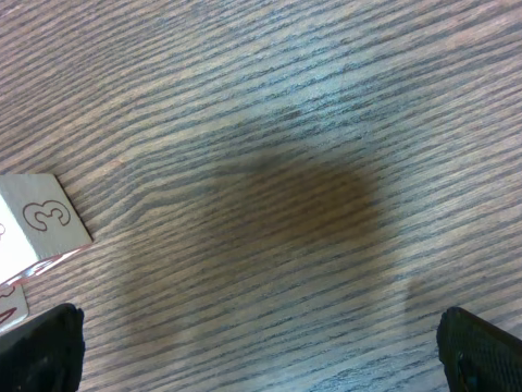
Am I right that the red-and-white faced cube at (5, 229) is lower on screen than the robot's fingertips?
no
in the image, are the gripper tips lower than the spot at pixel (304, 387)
no
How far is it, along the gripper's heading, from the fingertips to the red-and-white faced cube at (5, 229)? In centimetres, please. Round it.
2 cm
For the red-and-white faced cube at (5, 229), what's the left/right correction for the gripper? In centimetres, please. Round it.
left by 8 cm
